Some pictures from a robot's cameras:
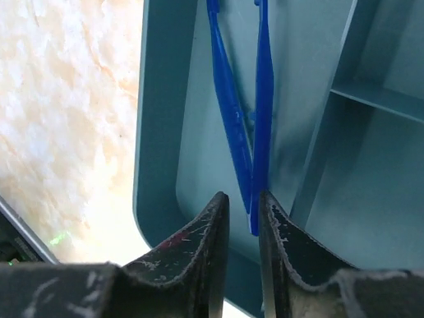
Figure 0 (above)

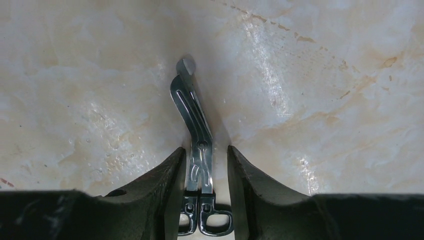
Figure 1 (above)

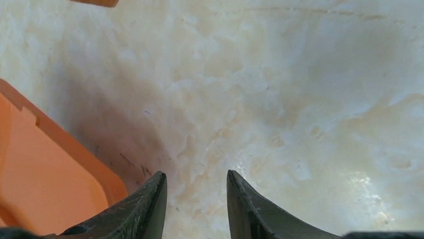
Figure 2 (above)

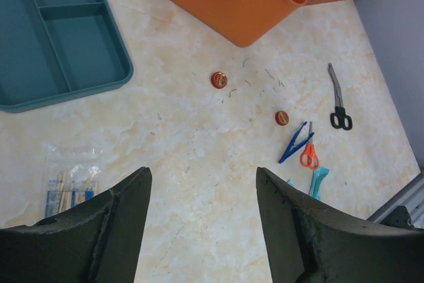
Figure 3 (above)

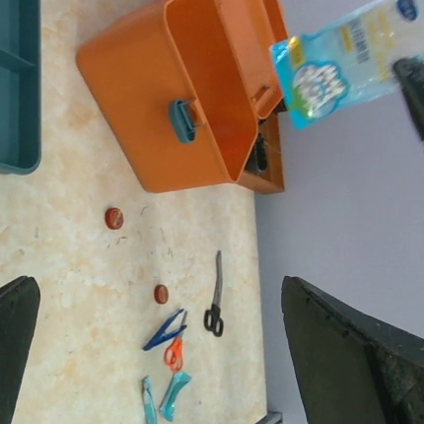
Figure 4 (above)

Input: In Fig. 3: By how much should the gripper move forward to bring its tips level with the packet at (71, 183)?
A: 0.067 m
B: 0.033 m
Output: A
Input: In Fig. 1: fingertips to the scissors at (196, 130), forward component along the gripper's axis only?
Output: 0.007 m
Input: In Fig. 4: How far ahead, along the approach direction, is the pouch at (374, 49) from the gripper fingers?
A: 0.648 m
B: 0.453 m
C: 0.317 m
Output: C
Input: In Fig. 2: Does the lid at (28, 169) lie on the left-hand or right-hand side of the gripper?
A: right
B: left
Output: B
